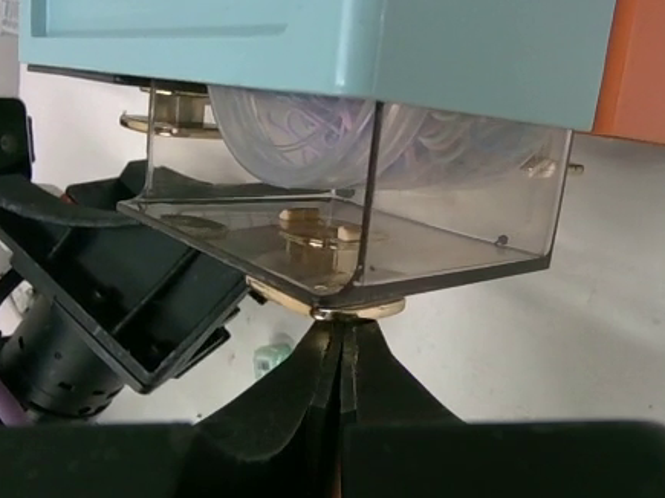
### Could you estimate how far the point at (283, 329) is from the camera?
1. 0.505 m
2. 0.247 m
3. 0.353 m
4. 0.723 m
3

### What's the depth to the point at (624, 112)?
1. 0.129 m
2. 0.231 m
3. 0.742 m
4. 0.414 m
1

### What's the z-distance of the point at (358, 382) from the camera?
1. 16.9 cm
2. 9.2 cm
2

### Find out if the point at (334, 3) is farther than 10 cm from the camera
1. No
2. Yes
1

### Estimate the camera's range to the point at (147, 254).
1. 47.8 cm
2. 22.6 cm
2

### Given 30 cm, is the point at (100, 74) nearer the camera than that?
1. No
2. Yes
2

